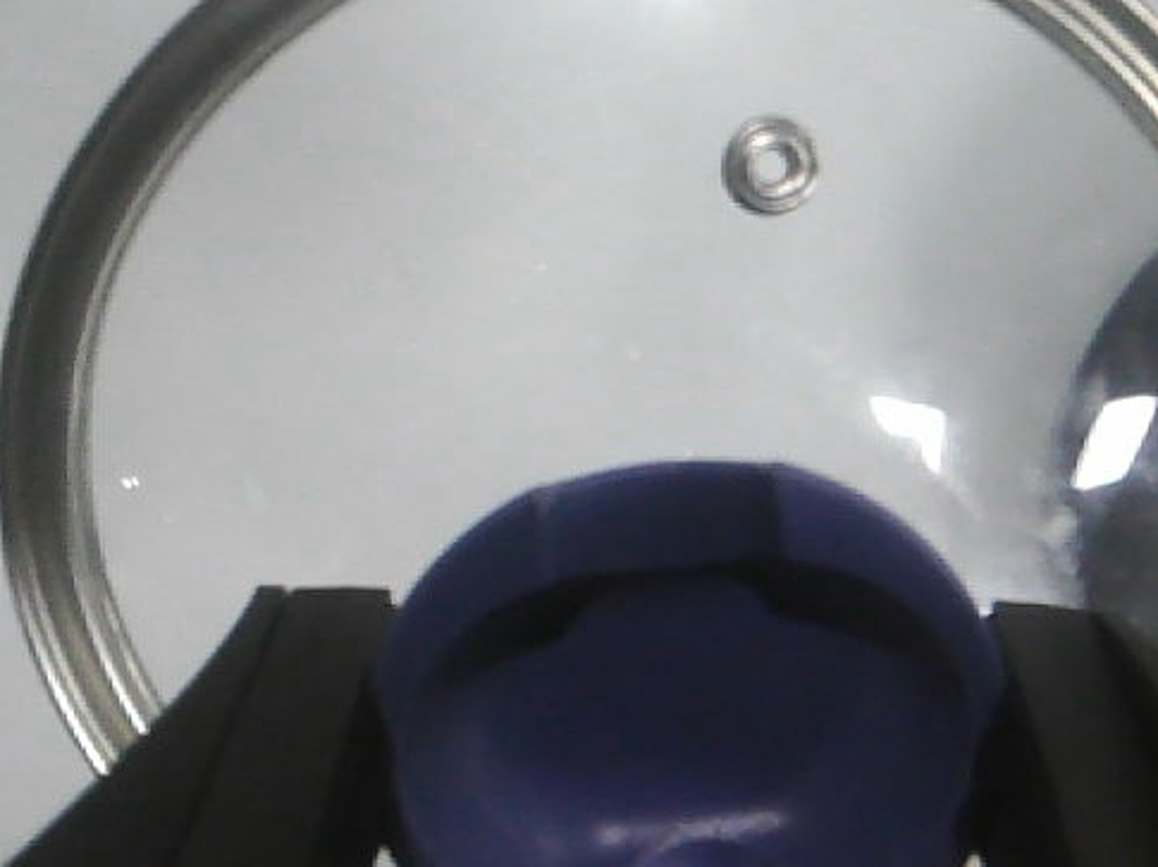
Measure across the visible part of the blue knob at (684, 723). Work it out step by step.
Real size ≈ 5.1 cm
Edges: (393, 750), (997, 695)
Apparent size = √((997 − 393)² + (750 − 695)²) = 606 px
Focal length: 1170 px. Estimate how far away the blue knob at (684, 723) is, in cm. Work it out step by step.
Distance = focal length × real size / apparent size = 1170 × 5.1 / 606 = 9.8 cm
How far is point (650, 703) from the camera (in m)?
0.099
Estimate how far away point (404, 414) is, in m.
0.298
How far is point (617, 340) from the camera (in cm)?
29.9
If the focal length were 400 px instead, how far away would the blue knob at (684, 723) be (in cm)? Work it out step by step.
Distance = focal length × real size / apparent size = 400 × 5.1 / 606 = 3.4 cm
